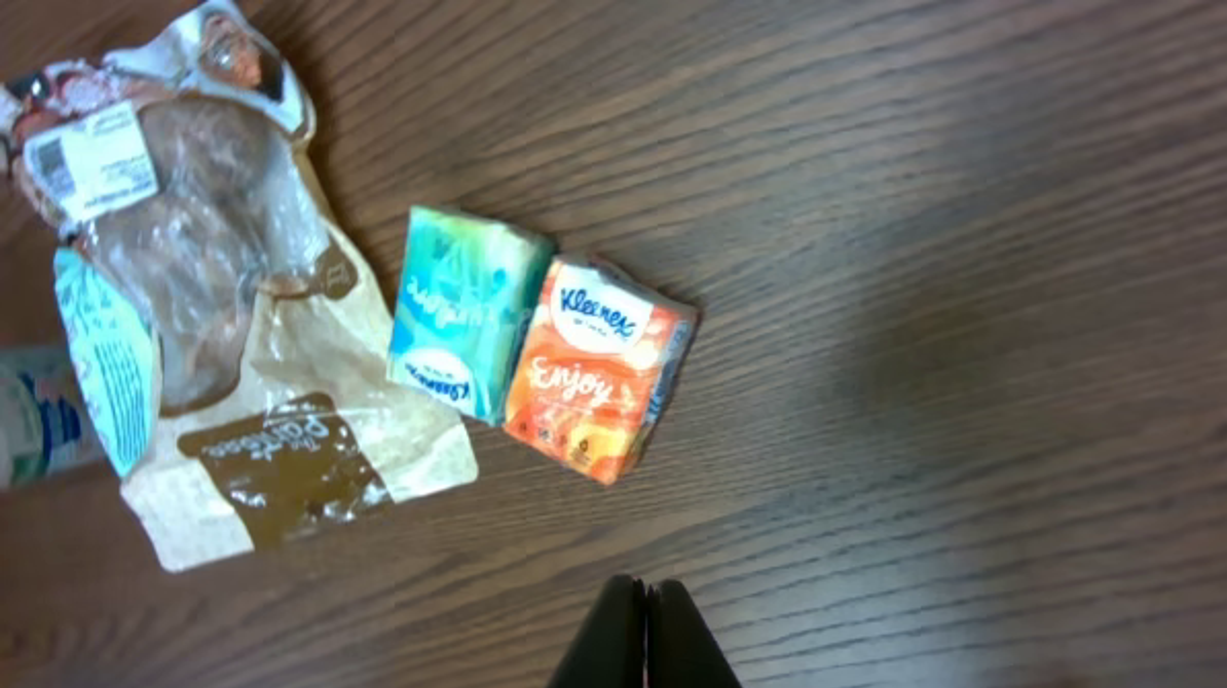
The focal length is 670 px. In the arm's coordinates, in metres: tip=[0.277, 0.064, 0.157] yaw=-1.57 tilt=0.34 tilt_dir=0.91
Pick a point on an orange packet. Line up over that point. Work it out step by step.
Orange packet: at (609, 335)
Spot straight below the gripper: (773, 365)
Gap right in the picture ≈ -0.055 m
Gap up in the picture ≈ 0.014 m
Picture right, in the arm's axes = (cos(yaw), sin(yaw)) = (cos(-1.57), sin(-1.57)) = (0.001, -1.000)
Picture up, in the arm's axes = (-sin(yaw), cos(yaw)) = (1.000, 0.001)
Move = gap right * picture right + gap up * picture up = -0.055 * (0.001, -1.000) + 0.014 * (1.000, 0.001) = (0.014, 0.055) m
Target = tip + move = (0.277, 0.064) + (0.014, 0.055) = (0.291, 0.119) m
Length of the move = sqrt(0.014^2 + 0.055^2) = 0.057 m
Lined up before moving (within 0.02 m)? 0.057 >= 0.02, so no
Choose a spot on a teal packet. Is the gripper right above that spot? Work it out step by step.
Teal packet: at (477, 263)
Spot straight below the gripper: (773, 365)
Gap right in the picture ≈ -0.107 m
Gap up in the picture ≈ 0.038 m
Picture right, in the arm's axes = (cos(yaw), sin(yaw)) = (cos(-1.57), sin(-1.57)) = (0.001, -1.000)
Picture up, in the arm's axes = (-sin(yaw), cos(yaw)) = (1.000, 0.001)
Move = gap right * picture right + gap up * picture up = -0.107 * (0.001, -1.000) + 0.038 * (1.000, 0.001) = (0.038, 0.107) m
Target = tip + move = (0.277, 0.064) + (0.038, 0.107) = (0.315, 0.171) m
Length of the move = sqrt(0.038^2 + 0.107^2) = 0.114 m
Lined up (within 0.02 m)? 0.114 >= 0.02, so no
